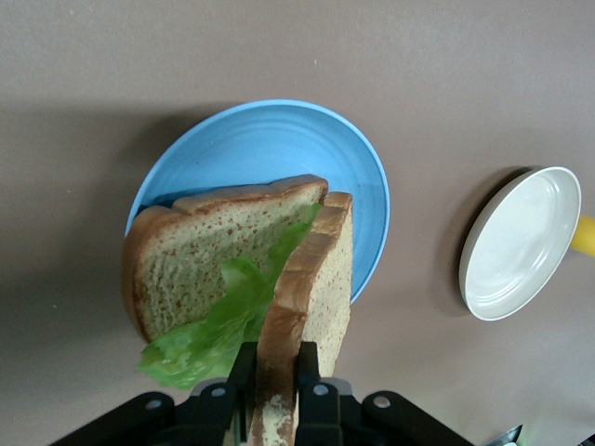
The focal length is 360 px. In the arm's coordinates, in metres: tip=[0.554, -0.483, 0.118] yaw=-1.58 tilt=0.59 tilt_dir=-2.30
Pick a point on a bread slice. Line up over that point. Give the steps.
Bread slice: pixel (177, 246)
Where the gripper would land: (235, 291)
Gap right in the picture ≈ -0.025 m
Gap up in the picture ≈ 0.026 m
Picture right, in the arm's axes = (cos(yaw), sin(yaw)) = (cos(-1.58), sin(-1.58)) = (-0.009, -1.000)
Picture up, in the arm's axes = (-sin(yaw), cos(yaw)) = (1.000, -0.009)
Move = gap right * picture right + gap up * picture up = -0.025 * (-0.009, -1.000) + 0.026 * (1.000, -0.009) = (0.026, 0.025) m
New position = tip + move = (0.554, -0.483) + (0.026, 0.025) = (0.580, -0.458) m
Distance to move = sqrt(0.026^2 + 0.025^2) = 0.036 m
Lined up before moving (within 0.02 m)? 0.036 >= 0.02, so no
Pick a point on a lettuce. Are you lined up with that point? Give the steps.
Lettuce: pixel (199, 350)
Where the gripper would land: (235, 291)
Gap right in the picture ≈ -0.027 m
Gap up in the picture ≈ -0.029 m
Picture right, in the arm's axes = (cos(yaw), sin(yaw)) = (cos(-1.58), sin(-1.58)) = (-0.009, -1.000)
Picture up, in the arm's axes = (-sin(yaw), cos(yaw)) = (1.000, -0.009)
Move = gap right * picture right + gap up * picture up = -0.027 * (-0.009, -1.000) + (-0.029) * (1.000, -0.009) = (-0.029, 0.027) m
New position = tip + move = (0.554, -0.483) + (-0.029, 0.027) = (0.525, -0.456) m
Distance to move = sqrt((-0.029)^2 + 0.027^2) = 0.040 m
Lined up (within 0.02 m)? 0.040 >= 0.02, so no
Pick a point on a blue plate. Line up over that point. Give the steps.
Blue plate: pixel (263, 141)
Where the gripper would land: (235, 291)
Gap right in the picture ≈ 0.044 m
Gap up in the picture ≈ 0.072 m
Picture right, in the arm's axes = (cos(yaw), sin(yaw)) = (cos(-1.58), sin(-1.58)) = (-0.009, -1.000)
Picture up, in the arm's axes = (-sin(yaw), cos(yaw)) = (1.000, -0.009)
Move = gap right * picture right + gap up * picture up = 0.044 * (-0.009, -1.000) + 0.072 * (1.000, -0.009) = (0.072, -0.045) m
New position = tip + move = (0.554, -0.483) + (0.072, -0.045) = (0.626, -0.528) m
Distance to move = sqrt(0.072^2 + (-0.045)^2) = 0.085 m
Lined up before moving (within 0.02 m)? 0.085 >= 0.02, so no
